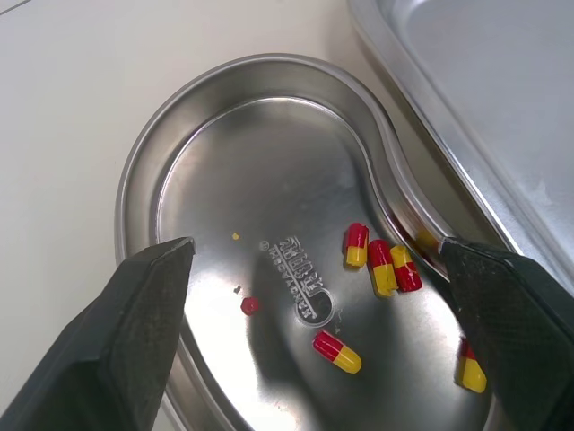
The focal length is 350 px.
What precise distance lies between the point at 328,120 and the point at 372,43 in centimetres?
3.6

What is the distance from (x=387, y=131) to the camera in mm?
134

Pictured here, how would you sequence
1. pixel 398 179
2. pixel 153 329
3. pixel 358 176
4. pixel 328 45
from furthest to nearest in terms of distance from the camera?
1. pixel 328 45
2. pixel 358 176
3. pixel 398 179
4. pixel 153 329

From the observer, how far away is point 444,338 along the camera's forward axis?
0.425ft

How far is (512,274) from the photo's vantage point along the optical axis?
0.234ft

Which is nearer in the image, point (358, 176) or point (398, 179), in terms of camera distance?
point (398, 179)

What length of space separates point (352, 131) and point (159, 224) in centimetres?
9.4

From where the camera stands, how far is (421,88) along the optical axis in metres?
0.14

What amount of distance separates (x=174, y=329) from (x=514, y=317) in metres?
0.07

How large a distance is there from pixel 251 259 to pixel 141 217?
0.164 ft

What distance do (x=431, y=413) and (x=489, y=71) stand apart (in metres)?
0.15

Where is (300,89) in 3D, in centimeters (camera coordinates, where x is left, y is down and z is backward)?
(-0.3, -5.7, -15.9)

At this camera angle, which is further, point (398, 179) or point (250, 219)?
point (250, 219)

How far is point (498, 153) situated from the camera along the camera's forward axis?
0.502ft

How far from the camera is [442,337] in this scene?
130 millimetres

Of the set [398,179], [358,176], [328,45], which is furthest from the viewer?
[328,45]

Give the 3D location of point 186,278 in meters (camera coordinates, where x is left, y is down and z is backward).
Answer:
(0.029, 0.017, -0.096)

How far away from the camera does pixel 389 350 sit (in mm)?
134

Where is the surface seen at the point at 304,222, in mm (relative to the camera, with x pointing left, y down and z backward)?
(-5, 3, -153)

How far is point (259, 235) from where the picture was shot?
0.15m

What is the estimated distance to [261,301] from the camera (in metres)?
0.14

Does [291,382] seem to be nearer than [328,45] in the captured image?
Yes

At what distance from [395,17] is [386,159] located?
0.09 meters
